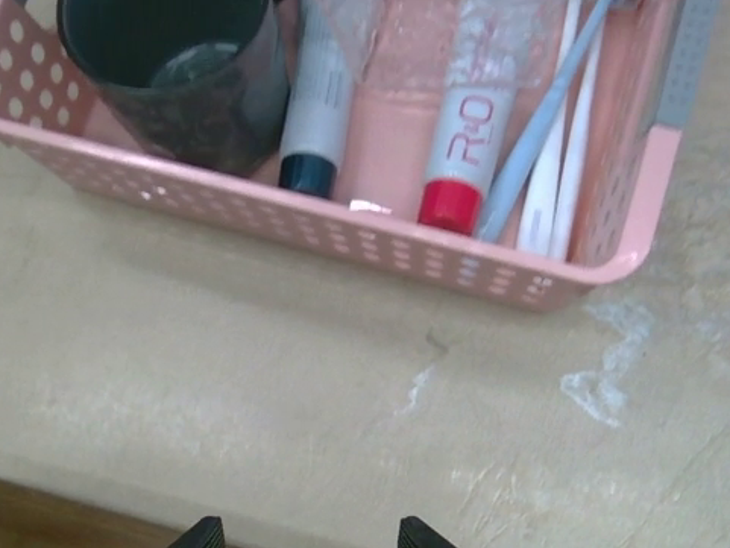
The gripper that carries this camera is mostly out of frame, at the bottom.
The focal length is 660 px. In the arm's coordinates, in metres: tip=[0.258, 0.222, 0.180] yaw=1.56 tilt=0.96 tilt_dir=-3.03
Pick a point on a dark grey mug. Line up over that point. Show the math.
Dark grey mug: pixel (178, 52)
Going straight down, the gripper lands at: (371, 517)
Error right in the image: about -0.094 m
Error up in the image: about 0.237 m
Image right, in the arm's axes = (cos(yaw), sin(yaw)) = (cos(1.56), sin(1.56)) = (0.011, 1.000)
Image up, in the arm's axes = (-sin(yaw), cos(yaw)) = (-1.000, 0.011)
Move = error right * image right + error up * image up = -0.094 * (0.011, 1.000) + 0.237 * (-1.000, 0.011) = (-0.238, -0.091) m
Target = tip + move = (0.258, 0.222) + (-0.238, -0.091) = (0.020, 0.131) m
Length of the move = sqrt((-0.238)^2 + (-0.091)^2) = 0.255 m
Lined up to begin with (within 0.02 m)? 0.255 >= 0.02, so no
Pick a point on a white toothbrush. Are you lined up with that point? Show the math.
White toothbrush: pixel (534, 236)
Going straight down, the gripper lands at: (371, 517)
Error right in the image: about 0.081 m
Error up in the image: about 0.130 m
Image right, in the arm's axes = (cos(yaw), sin(yaw)) = (cos(1.56), sin(1.56)) = (0.011, 1.000)
Image up, in the arm's axes = (-sin(yaw), cos(yaw)) = (-1.000, 0.011)
Move = error right * image right + error up * image up = 0.081 * (0.011, 1.000) + 0.130 * (-1.000, 0.011) = (-0.129, 0.082) m
Target = tip + move = (0.258, 0.222) + (-0.129, 0.082) = (0.129, 0.304) m
Length of the move = sqrt((-0.129)^2 + 0.082^2) = 0.153 m
Lined up (within 0.02 m)? 0.153 >= 0.02, so no
